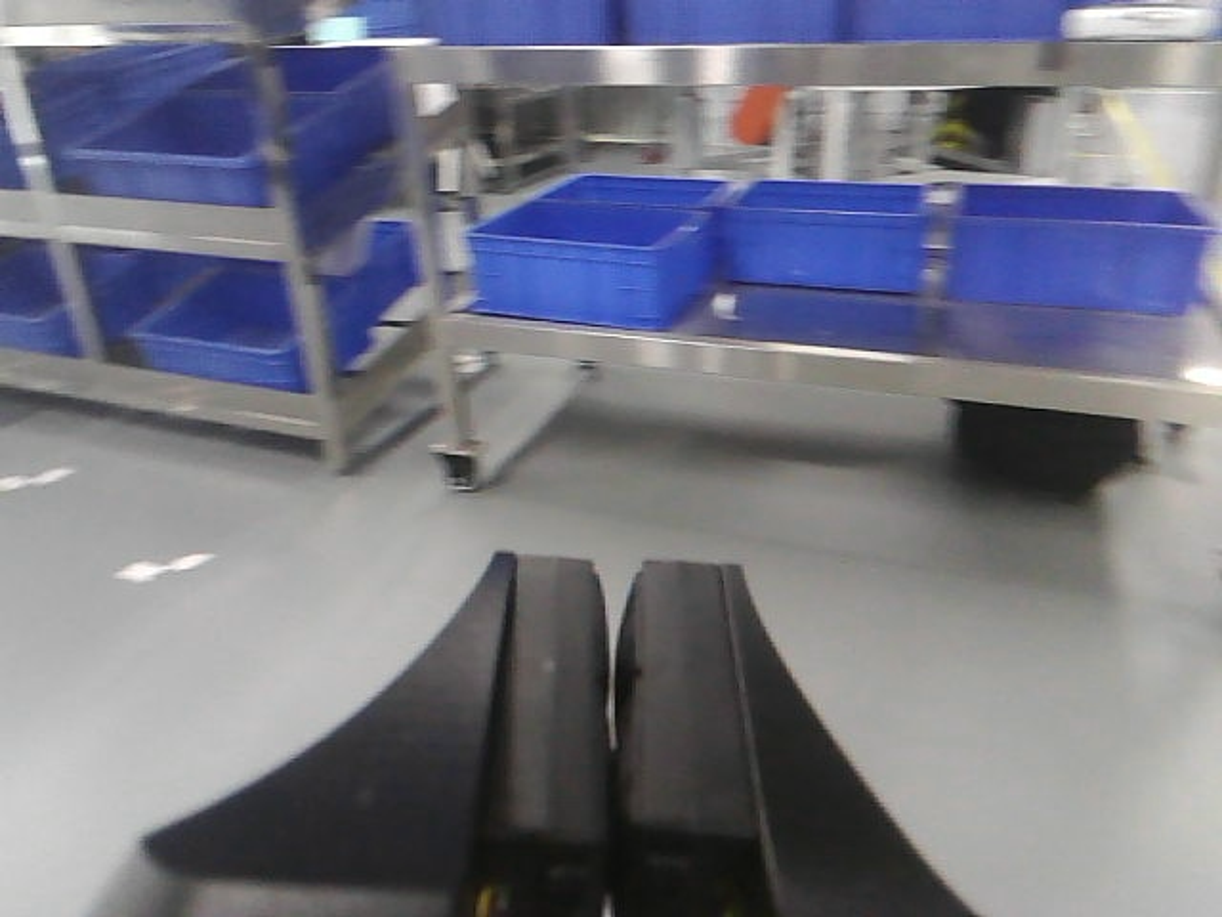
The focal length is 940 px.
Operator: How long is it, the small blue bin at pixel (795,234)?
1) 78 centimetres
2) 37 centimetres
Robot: 2
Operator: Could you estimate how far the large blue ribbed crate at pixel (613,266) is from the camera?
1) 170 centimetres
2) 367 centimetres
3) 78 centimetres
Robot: 1
